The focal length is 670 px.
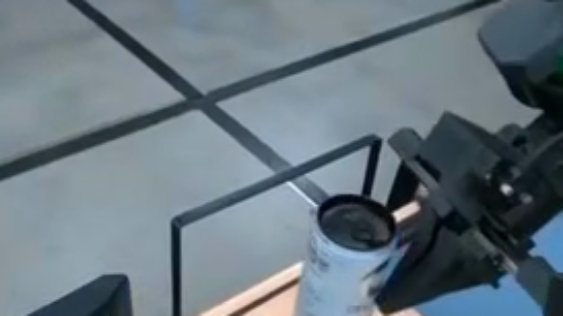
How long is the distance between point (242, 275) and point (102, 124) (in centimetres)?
74.6

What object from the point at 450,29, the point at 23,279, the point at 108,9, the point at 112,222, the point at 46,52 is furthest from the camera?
the point at 450,29

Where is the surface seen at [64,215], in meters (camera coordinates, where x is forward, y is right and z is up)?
(1.744, -0.570, -0.153)

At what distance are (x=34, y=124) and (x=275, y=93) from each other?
2.686 feet

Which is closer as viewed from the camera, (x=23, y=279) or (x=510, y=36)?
(x=510, y=36)

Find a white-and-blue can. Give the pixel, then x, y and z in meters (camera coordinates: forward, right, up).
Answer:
(339, 296), at (0.463, 0.040, -0.097)

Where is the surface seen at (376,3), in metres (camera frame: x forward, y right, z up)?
(3.139, 0.438, 0.714)

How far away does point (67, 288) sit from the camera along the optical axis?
1.551 meters

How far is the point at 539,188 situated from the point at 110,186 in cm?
159.3

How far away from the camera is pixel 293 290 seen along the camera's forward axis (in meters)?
0.601

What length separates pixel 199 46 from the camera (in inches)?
101.43

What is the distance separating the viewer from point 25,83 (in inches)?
87.03

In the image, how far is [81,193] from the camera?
1.827 metres

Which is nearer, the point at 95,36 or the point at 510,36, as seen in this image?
the point at 510,36

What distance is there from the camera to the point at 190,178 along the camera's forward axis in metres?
1.941

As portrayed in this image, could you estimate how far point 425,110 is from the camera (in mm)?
2442

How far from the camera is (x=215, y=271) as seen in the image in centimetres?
165.8

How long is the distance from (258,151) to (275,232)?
366mm
